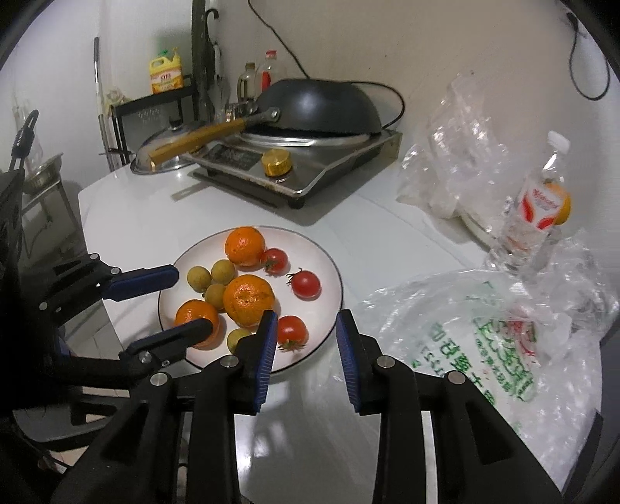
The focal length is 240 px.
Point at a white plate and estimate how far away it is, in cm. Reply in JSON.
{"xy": [304, 254], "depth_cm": 25.9}
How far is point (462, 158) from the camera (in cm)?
25.1
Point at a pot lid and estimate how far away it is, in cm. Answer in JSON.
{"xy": [140, 165], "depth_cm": 52.0}
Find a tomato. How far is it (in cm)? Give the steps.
Location: (304, 282)
Endpoints: (298, 271), (313, 298)
Apparent span = sqrt((313 - 298)^2 + (298 - 271)^2) = 31 px
Physical span: about 3.0 cm
Distance = focal length * physical span / apparent span = 240 * 3.0 / 31 = 23.2 cm
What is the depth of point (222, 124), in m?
0.367
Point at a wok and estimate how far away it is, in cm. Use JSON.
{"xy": [309, 106], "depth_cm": 38.0}
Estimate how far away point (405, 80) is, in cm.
44.8
